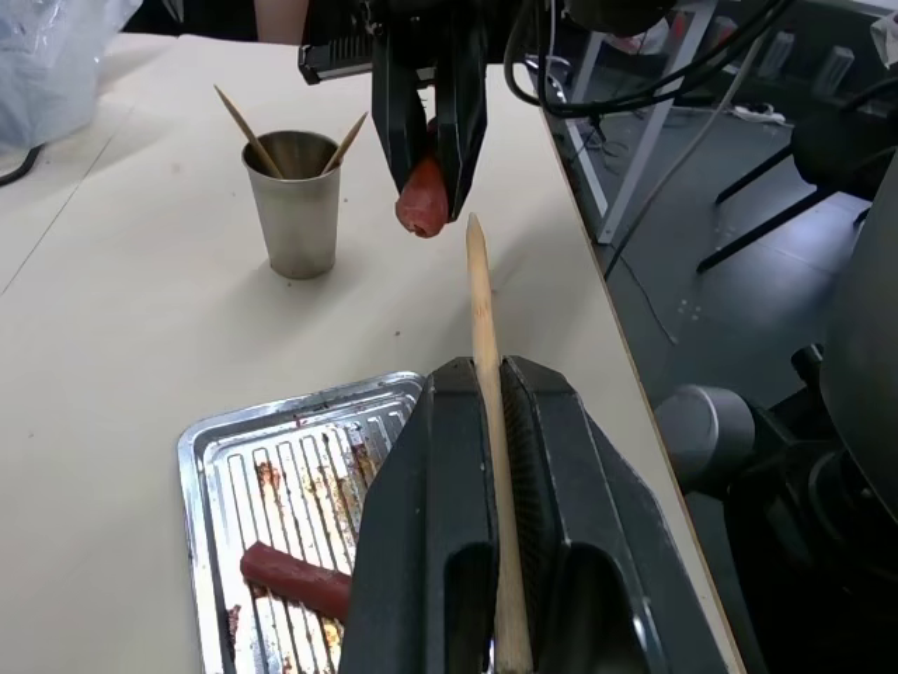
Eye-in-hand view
Looking at this picture, how long is the grey metal cup in centimetres? No need to be exact.
Answer: Around 10 centimetres, longest side.
What's the 3D distance the grey metal cup located at (298, 207) to the red-brown sausage located at (319, 589) in centimetres? No need to be exact.
Answer: About 22 centimetres.
What gripper opening do I need for the grey metal cup in centimetres? No need to be exact.
Answer: About 5 centimetres, judging by the image.
The grey metal cup is how far from the camera in centimetres? No need to be exact.
Answer: Estimated at 34 centimetres.
Which is nearer to the camera, would you say: the wooden skewer located at (512, 638) or the red-brown sausage located at (319, 589)?
Answer: The nearer one is the wooden skewer.
